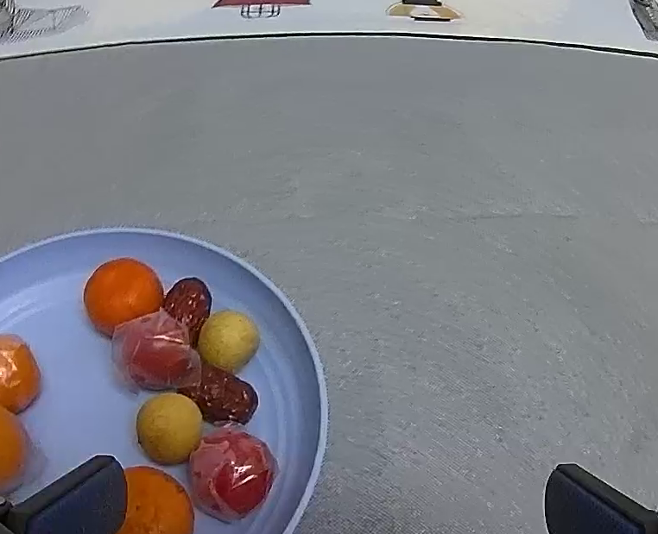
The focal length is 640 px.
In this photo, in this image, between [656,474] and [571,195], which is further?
[571,195]

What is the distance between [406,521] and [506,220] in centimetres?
18.0

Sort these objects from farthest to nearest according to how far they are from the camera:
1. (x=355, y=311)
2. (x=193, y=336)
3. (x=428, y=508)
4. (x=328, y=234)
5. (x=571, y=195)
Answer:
1. (x=571, y=195)
2. (x=328, y=234)
3. (x=355, y=311)
4. (x=193, y=336)
5. (x=428, y=508)

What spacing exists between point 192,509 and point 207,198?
0.18 m

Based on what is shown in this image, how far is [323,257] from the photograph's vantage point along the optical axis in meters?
0.33

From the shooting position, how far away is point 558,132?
40.4 cm

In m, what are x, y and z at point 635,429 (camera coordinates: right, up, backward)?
(0.136, -0.070, -0.258)

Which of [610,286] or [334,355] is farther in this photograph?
[610,286]

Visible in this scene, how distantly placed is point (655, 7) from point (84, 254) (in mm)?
560

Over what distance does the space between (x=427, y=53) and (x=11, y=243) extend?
0.32 m

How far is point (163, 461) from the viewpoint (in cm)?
23.6

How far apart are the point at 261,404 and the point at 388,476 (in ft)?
0.19

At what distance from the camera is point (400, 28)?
1.614ft

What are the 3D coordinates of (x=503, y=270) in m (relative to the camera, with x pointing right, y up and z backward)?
(0.088, -0.001, -0.320)

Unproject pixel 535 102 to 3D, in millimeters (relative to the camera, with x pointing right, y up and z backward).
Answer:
(143, 117, -427)

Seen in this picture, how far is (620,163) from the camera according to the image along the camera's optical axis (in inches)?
15.18

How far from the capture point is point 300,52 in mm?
463

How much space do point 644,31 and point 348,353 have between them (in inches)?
17.62

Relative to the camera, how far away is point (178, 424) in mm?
234

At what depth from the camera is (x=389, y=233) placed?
337 mm

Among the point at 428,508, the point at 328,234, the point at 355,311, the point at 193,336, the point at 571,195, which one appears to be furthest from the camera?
the point at 571,195

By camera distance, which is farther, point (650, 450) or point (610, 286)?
point (610, 286)

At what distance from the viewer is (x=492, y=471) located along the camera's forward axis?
0.25 metres
